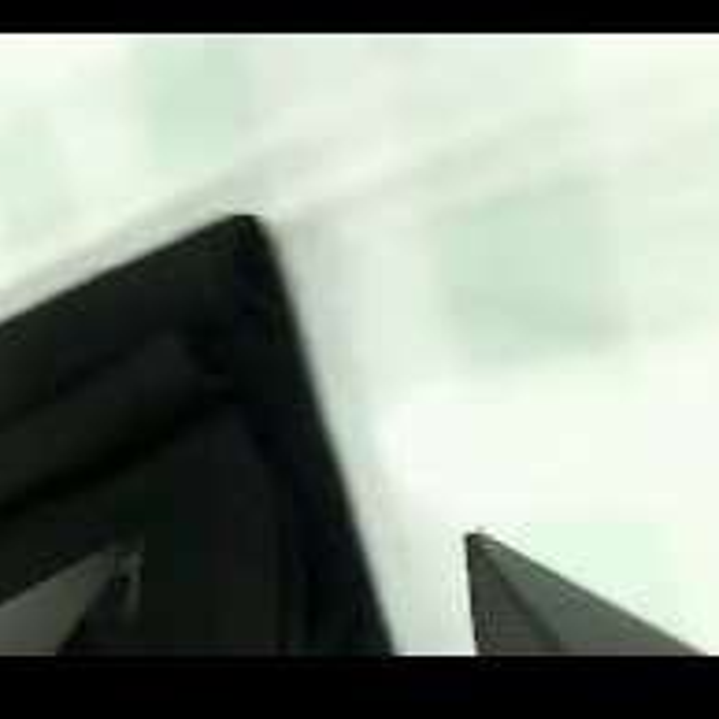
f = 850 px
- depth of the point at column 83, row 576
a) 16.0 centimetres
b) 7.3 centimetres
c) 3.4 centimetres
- a
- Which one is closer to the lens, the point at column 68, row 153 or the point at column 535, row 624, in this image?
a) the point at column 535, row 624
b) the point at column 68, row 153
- a
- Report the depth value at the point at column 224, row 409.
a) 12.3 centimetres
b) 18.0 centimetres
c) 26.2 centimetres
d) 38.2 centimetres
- c
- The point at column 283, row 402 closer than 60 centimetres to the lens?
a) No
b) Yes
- b
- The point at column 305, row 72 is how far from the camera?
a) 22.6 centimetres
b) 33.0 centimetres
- a
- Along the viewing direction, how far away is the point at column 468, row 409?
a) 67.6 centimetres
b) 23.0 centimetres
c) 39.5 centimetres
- b
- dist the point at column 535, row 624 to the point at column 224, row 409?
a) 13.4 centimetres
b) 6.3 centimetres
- a
